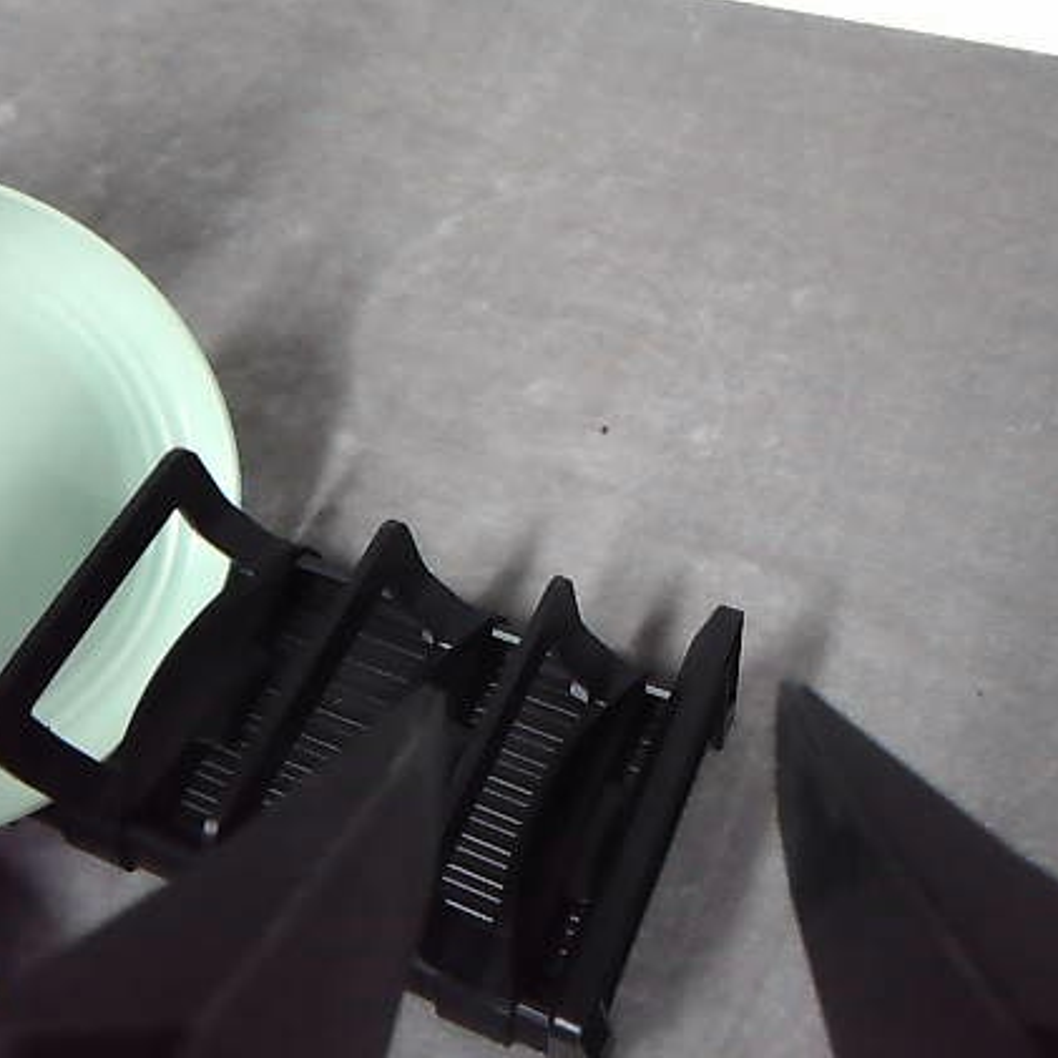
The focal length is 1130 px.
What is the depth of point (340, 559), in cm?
42.2
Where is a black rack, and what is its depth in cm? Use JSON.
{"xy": [579, 750], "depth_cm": 34.9}
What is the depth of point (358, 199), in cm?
53.2
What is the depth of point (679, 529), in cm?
42.2
